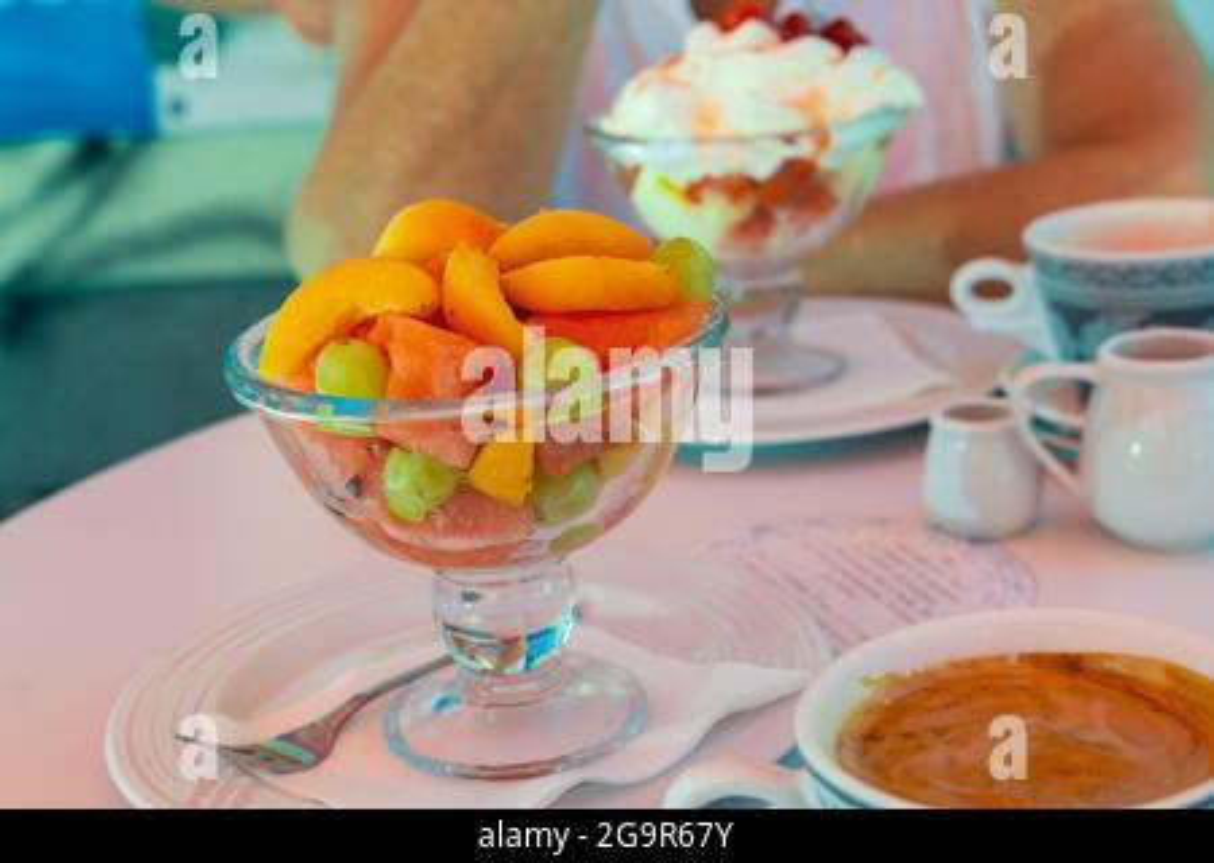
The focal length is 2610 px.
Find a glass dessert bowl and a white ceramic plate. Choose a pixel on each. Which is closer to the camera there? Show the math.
Glass dessert bowl: pixel (495, 535), depth ≈ 63.4 cm
White ceramic plate: pixel (403, 618), depth ≈ 74.8 cm
Comparison: 63.4 < 74.8
Closer: glass dessert bowl
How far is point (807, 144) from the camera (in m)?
0.900
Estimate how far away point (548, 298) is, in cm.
62.8
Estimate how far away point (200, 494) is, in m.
0.855
